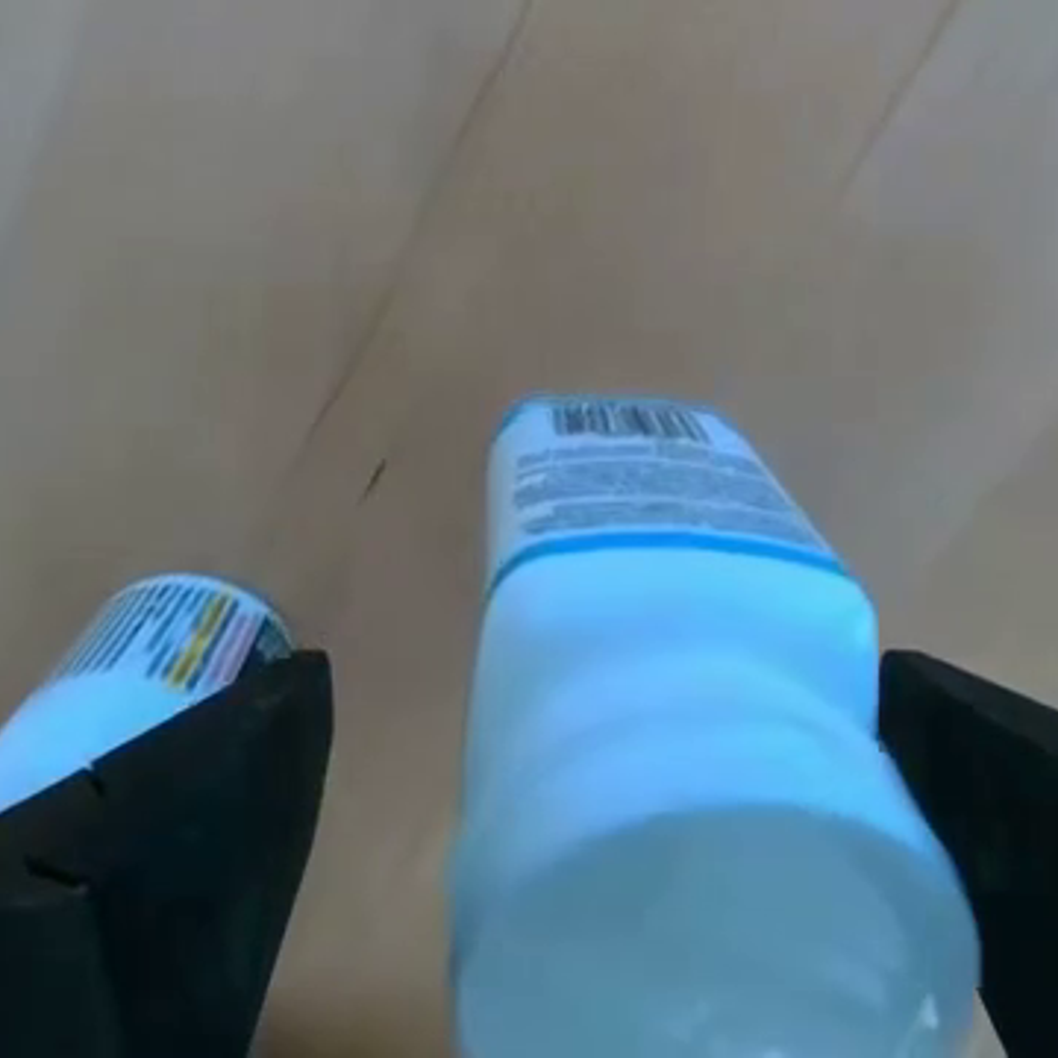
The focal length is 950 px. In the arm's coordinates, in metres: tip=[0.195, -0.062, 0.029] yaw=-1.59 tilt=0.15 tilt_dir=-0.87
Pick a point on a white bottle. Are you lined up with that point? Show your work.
White bottle: pixel (709, 906)
Spot straight below the gripper: (597, 703)
Offset right in the picture ≈ -0.003 m
Offset up in the picture ≈ 0.007 m (measured in the arm's xy plane; from this camera angle, the point appears below the landing spot)
Picture right, in the arm's axes = (cos(yaw), sin(yaw)) = (cos(-1.59), sin(-1.59)) = (-0.019, -1.000)
Picture up, in the arm's axes = (-sin(yaw), cos(yaw)) = (1.000, -0.019)
Move = offset right * picture right + offset up * picture up = -0.003 * (-0.019, -1.000) + 0.007 * (1.000, -0.019) = (0.007, 0.003) m
Goal = tip + move = (0.195, -0.062) + (0.007, 0.003) = (0.202, -0.059) m
Length of the move = sqrt(0.007^2 + 0.003^2) = 0.008 m
Lined up (within 0.02 m)? 0.008 < 0.02, so yes
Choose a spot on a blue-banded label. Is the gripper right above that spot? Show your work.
Blue-banded label: pixel (624, 471)
Spot straight below the gripper: (597, 703)
Offset right in the picture ≈ 0.000 m
Offset up in the picture ≈ 0.028 m
Picture right, in the arm's axes = (cos(yaw), sin(yaw)) = (cos(-1.59), sin(-1.59)) = (-0.019, -1.000)
Picture up, in the arm's axes = (-sin(yaw), cos(yaw)) = (1.000, -0.019)
Move = offset right * picture right + offset up * picture up = 0.000 * (-0.019, -1.000) + 0.028 * (1.000, -0.019) = (0.028, -0.001) m
Goal = tip + move = (0.195, -0.062) + (0.028, -0.001) = (0.223, -0.063) m
Length of the move = sqrt(0.028^2 + (-0.001)^2) = 0.028 m
Lined up (within 0.02 m)? 0.028 >= 0.02, so no
